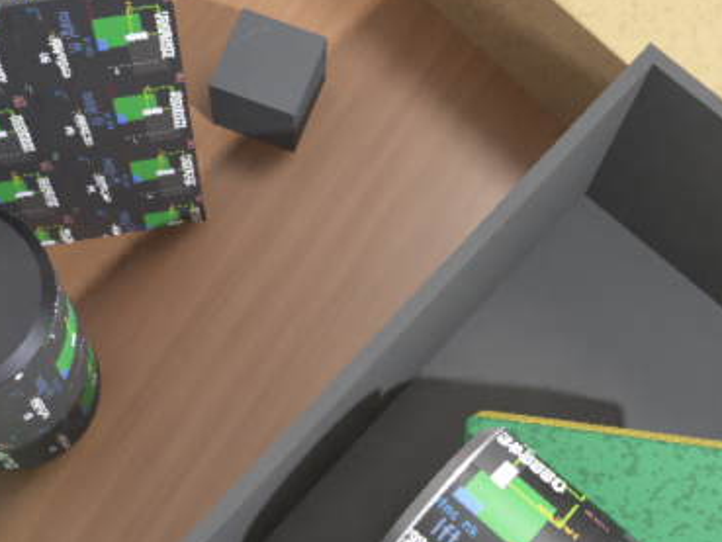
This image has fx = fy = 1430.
Query: Who is nearer to the camera, the cube at (269, 79) or the box at (40, 49)?
Result: Closer: the box
Query: Who is nearer to the camera, the point at (126, 32) or the point at (542, 45)?
Result: Closer: the point at (126, 32)
Query: Work out how far the point at (562, 214) is from the cube at (269, 79). Measure in centimetres.
Result: Looks like 13.0 centimetres.
Query: Give me the range from the camera to the point at (562, 214). Measure in centimetres.
Result: It's 58.5 centimetres away.
Query: What depth would a depth sensor at the camera report for the point at (61, 206) (centimetres)?
Result: The depth is 54.6 centimetres.
